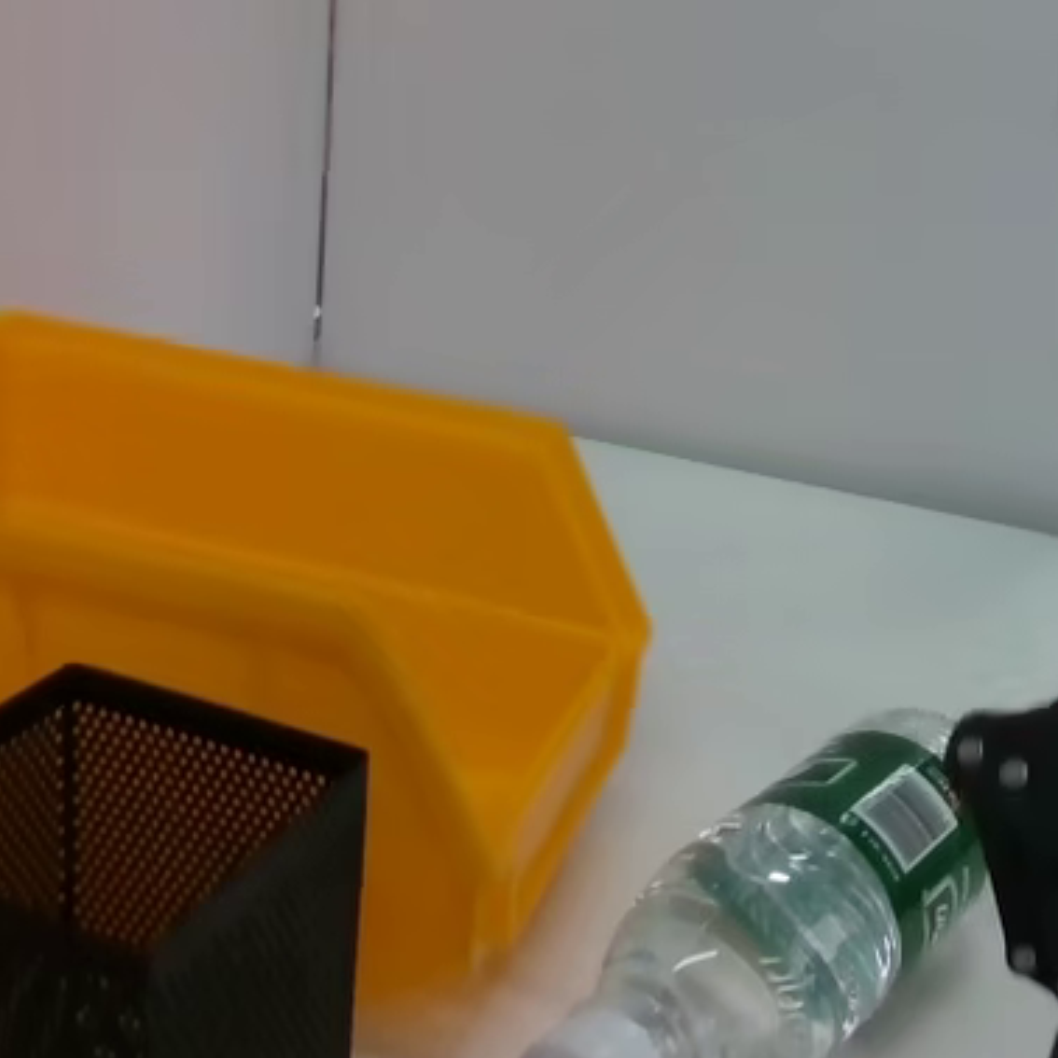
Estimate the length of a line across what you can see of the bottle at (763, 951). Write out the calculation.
Real span ≈ 5.8 cm
Edge pixels: (681, 852), (839, 1044)
Span in pixels = √((839 − 681)² + (1044 − 852)²) = 249 px
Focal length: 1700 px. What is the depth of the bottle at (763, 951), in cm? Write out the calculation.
Depth = focal length × real span / span in pixels = 1700 × 5.8 / 249 = 39.6 cm
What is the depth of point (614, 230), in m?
0.81
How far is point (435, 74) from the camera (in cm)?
79.9
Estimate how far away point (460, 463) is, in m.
0.50
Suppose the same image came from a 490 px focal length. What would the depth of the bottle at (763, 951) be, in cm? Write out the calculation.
Depth = focal length × real span / span in pixels = 490 × 5.8 / 249 = 11.4 cm
